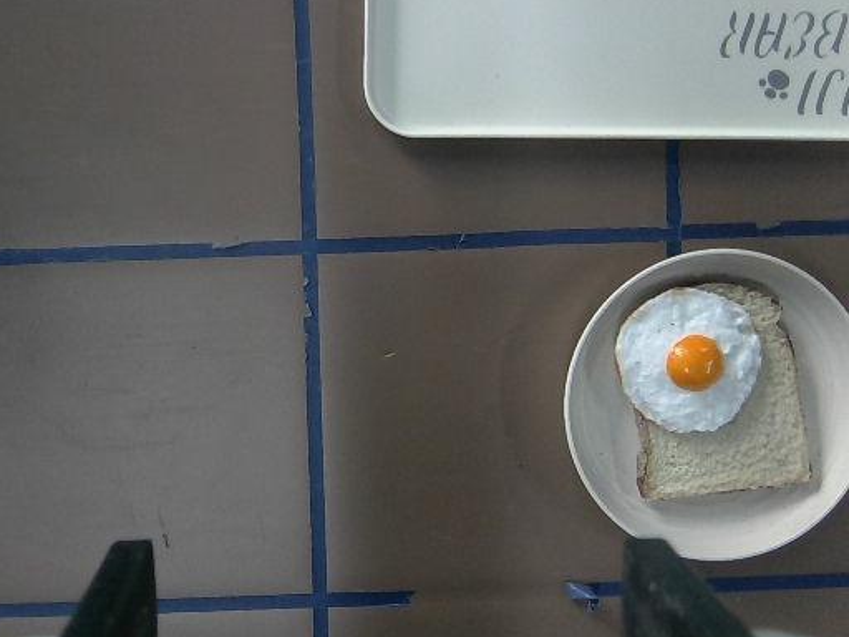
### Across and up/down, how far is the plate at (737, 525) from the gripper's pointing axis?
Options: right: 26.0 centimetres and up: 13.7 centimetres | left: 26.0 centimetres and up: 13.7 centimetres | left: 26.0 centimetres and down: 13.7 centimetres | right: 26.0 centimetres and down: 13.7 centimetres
right: 26.0 centimetres and down: 13.7 centimetres

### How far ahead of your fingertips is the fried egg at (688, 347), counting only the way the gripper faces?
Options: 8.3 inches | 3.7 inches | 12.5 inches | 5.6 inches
12.5 inches

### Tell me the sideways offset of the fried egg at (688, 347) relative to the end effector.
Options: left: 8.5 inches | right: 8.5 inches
right: 8.5 inches

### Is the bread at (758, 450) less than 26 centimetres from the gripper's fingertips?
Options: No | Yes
No

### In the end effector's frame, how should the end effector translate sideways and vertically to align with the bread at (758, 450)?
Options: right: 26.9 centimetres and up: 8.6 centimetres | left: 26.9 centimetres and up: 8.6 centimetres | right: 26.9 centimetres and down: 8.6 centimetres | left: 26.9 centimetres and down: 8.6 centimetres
right: 26.9 centimetres and down: 8.6 centimetres

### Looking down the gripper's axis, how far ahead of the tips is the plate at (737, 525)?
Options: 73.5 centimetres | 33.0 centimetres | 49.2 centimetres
33.0 centimetres

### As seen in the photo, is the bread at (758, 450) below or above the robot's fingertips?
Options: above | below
above

